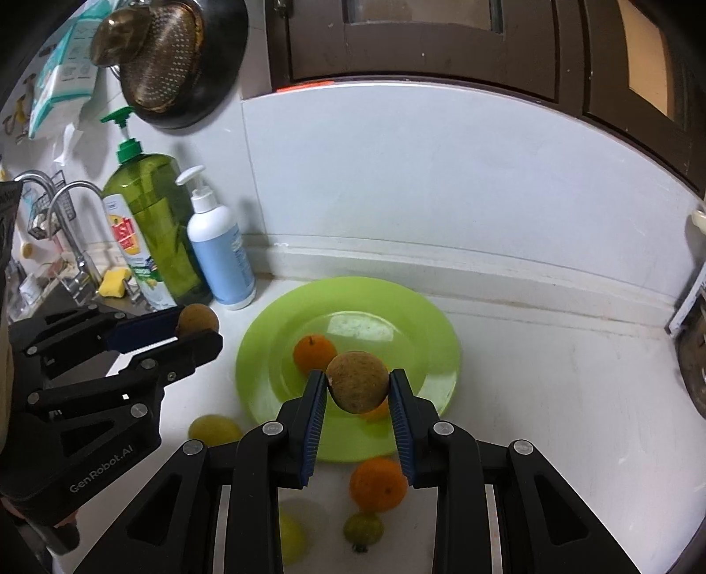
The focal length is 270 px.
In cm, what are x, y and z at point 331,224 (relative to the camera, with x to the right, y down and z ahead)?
(-3.1, -9.7, 32.4)

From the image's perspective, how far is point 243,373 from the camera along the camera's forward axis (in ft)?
0.79

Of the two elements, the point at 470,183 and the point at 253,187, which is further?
the point at 253,187

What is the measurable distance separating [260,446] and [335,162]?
0.28m

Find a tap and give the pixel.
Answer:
[66,221]

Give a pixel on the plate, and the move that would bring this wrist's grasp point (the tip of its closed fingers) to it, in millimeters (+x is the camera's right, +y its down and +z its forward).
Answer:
(411, 318), offset (58, -20, 163)

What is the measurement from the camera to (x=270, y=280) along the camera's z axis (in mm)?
377

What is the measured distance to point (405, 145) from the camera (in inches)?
9.38

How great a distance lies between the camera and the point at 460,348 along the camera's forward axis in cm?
27.7

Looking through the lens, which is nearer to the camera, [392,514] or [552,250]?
[392,514]

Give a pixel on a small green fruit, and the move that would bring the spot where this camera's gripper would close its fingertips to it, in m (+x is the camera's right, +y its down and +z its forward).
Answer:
(363,529), offset (0.003, 0.115, 0.008)

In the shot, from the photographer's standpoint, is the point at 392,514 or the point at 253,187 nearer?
the point at 392,514

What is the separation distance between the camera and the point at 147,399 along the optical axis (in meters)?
0.08

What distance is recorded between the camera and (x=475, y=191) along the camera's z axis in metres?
0.25

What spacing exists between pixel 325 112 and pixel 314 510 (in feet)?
1.19

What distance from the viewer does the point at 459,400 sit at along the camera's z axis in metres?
0.23

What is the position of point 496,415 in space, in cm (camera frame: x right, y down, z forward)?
(13.0, 10.5, 21.5)

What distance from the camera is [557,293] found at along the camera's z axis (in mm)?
287

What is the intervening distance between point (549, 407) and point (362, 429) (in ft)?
0.63

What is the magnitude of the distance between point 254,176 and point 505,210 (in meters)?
0.30
